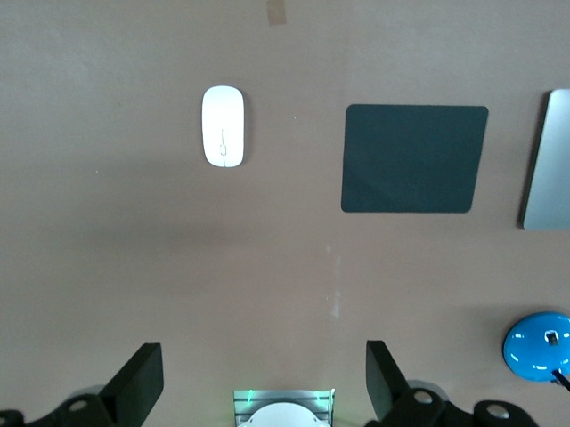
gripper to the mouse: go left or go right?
left
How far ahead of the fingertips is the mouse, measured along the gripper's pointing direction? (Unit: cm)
~34 centimetres
